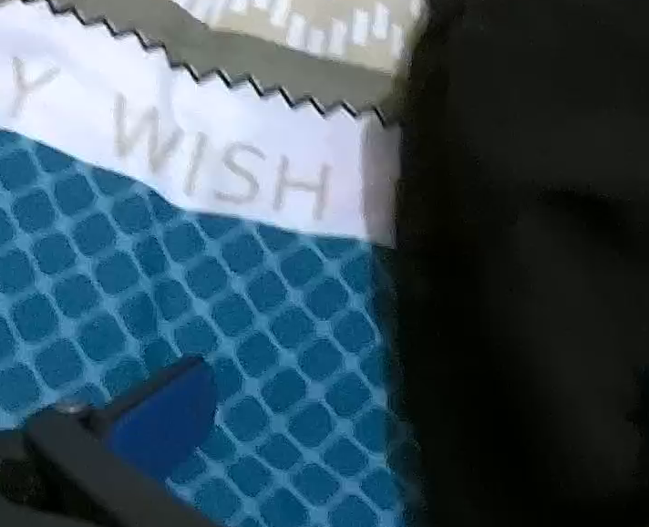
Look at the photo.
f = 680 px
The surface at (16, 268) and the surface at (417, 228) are four inches apart.
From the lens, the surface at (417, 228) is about seven inches away.
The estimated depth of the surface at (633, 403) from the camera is five inches.
